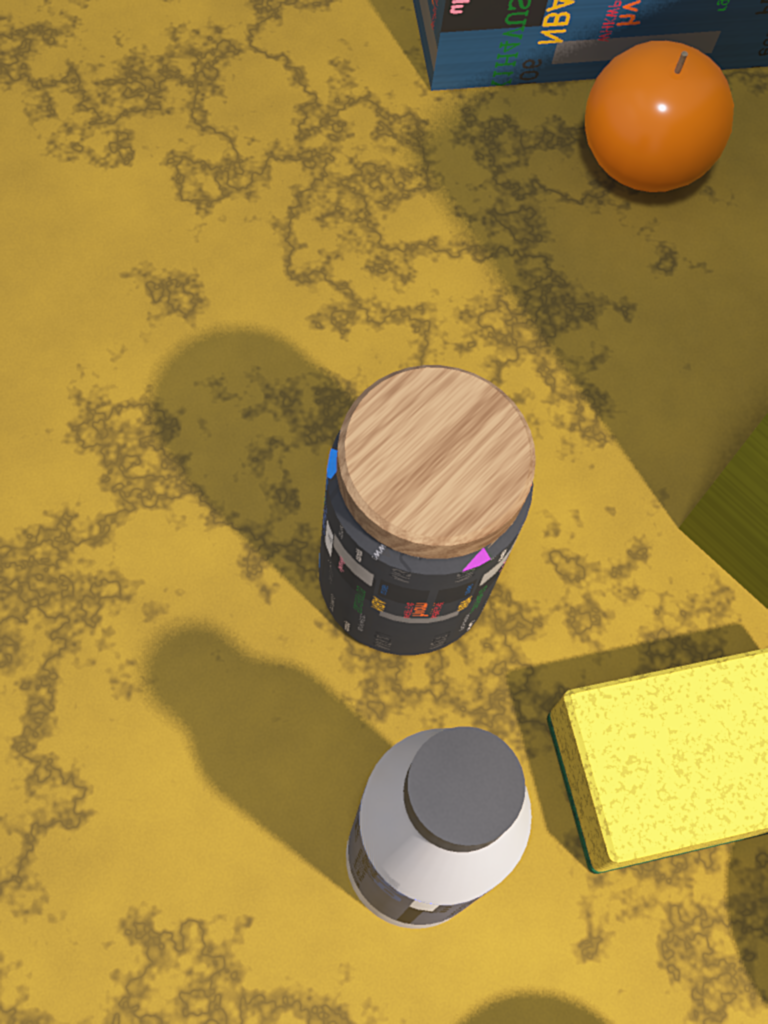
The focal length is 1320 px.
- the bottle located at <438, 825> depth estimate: 32.9 centimeters.
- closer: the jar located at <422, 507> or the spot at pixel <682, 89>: The jar located at <422, 507>.
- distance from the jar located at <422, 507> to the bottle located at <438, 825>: 9.7 centimeters.
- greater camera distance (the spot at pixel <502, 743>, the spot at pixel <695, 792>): The spot at pixel <695, 792>.
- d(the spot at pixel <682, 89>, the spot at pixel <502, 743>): 30.7 centimeters.
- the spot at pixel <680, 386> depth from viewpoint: 53.7 centimeters.
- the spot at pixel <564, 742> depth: 46.0 centimeters.
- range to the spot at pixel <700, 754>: 44.4 centimeters.
